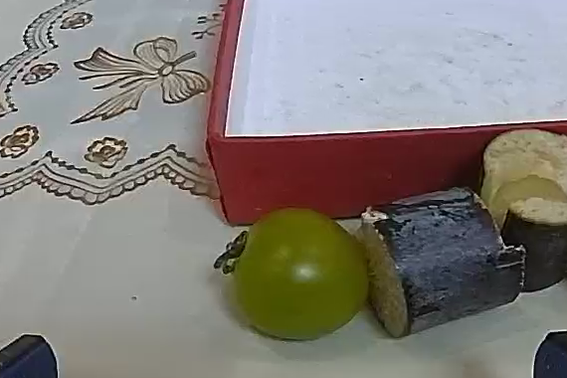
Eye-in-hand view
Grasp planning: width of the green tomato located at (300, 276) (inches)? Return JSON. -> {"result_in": 1.3}
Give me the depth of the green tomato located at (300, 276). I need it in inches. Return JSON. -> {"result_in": 7.3}
